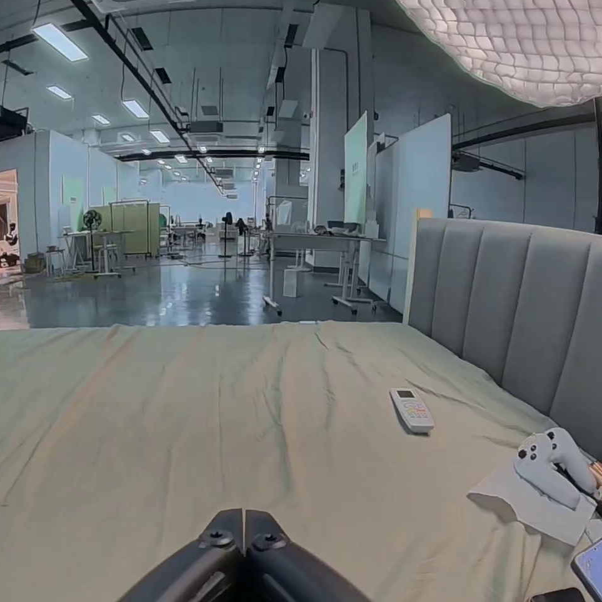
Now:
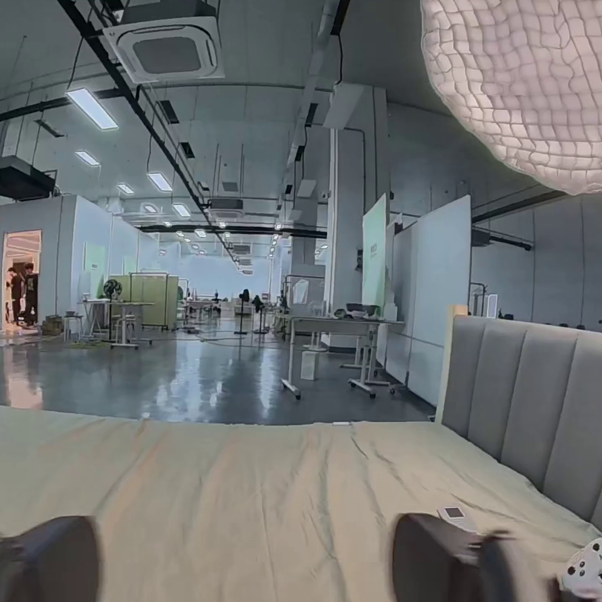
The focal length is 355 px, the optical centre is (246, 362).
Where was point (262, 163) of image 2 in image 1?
[242, 85]
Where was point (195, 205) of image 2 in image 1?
[174, 130]
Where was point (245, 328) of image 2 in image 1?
[230, 251]
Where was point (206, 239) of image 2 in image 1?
[187, 164]
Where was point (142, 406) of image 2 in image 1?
[125, 329]
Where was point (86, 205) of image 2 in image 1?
[61, 139]
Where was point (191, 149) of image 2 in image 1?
[167, 74]
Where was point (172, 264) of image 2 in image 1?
[153, 192]
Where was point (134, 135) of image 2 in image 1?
[106, 65]
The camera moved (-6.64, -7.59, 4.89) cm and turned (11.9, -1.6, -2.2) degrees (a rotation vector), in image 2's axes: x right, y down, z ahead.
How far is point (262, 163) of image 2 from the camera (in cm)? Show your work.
In image 1: (242, 85)
Lens distortion: too large to triangulate
Estimated depth ≈ 731.9 cm
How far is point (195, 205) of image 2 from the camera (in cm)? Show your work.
In image 1: (174, 130)
Lens distortion: too large to triangulate
Estimated depth ≈ 746.2 cm
